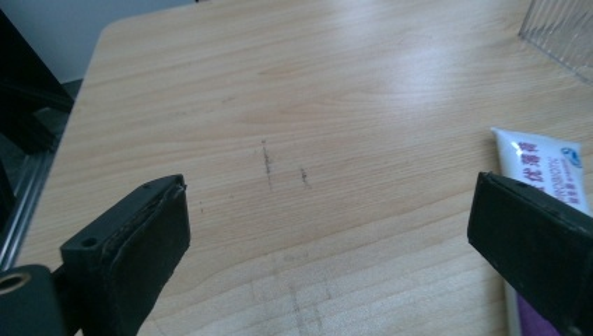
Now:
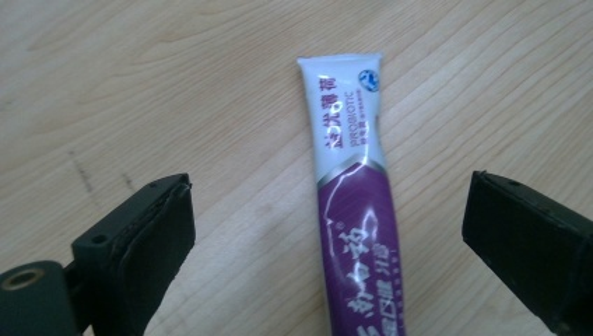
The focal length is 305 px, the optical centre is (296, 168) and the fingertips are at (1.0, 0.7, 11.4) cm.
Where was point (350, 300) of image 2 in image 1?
out of view
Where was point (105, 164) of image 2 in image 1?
[288, 157]
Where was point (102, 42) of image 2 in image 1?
[314, 81]
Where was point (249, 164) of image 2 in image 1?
[424, 197]
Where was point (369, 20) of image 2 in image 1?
[562, 120]
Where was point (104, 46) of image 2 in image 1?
[314, 84]
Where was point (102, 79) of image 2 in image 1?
[306, 102]
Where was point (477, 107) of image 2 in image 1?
out of view
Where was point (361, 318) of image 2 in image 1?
out of view
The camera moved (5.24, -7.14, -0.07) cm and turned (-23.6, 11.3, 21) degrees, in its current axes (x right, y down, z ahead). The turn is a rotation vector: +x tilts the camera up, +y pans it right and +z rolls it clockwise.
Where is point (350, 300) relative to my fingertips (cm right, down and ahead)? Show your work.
In image 1: out of view, so can't triangulate
Depth ≈ 12.8 cm
Right of the camera = (x - centre x) × depth / focal length = (350 - 296) × 12.8 / 305 = 2.3 cm
Down from the camera = (y - centre y) × depth / focal length = (300 - 168) × 12.8 / 305 = 5.5 cm
From the fingertips = (right, down, depth) - fingertips = (2.3, 5.5, 12.8) - (1.0, 0.7, 11.4) = (1.3, 4.8, 1.4) cm
Would closing now pinch that exact spot? no
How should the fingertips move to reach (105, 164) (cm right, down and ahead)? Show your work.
In image 1: (288, 157)
Lens distortion: small
With the camera's turn undone = (288, 157) rotated by (23.6, -11.3, -21) degrees = (194, 38)
Parallax in y = 38 - 164 = -126 px
Pixels from centre = 38 - 168 = -130 px
Depth = (focal length × move down - pixels from centre × move ahead) / parallax = (305 × (-7.14) - (-130) × (-0.07)) / (-126) = (-2177.7 - 9.1) / (-126) = -2186.8 / (-126) = 17.4 cm
Right of the camera = (x - centre x) × depth / focal length = (105 - 296) × 17.4 / 305 = -10.9 cm
Down from the camera = (y - centre y) × depth / focal length = (164 - 168) × 17.4 / 305 = -0.2 cm
From the fingertips = (right, down, depth) - fingertips = (-10.9, -0.2, 17.4) - (1.0, 0.7, 11.4) = (-11.9, -0.9, 6.0) cm
Would closing now pinch that exact spot? no
